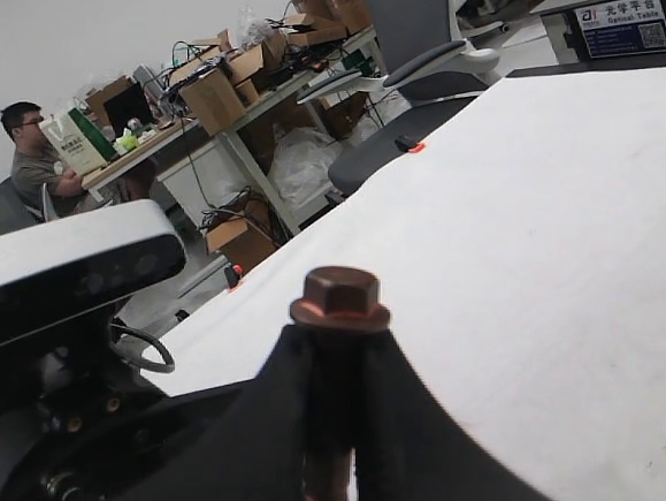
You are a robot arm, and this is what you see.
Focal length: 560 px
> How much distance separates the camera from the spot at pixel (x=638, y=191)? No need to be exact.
407 millimeters.
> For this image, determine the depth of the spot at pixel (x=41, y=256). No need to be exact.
159 millimeters.
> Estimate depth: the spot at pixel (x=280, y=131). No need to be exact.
2566 millimeters.
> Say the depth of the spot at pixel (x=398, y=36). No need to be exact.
1609 millimeters.
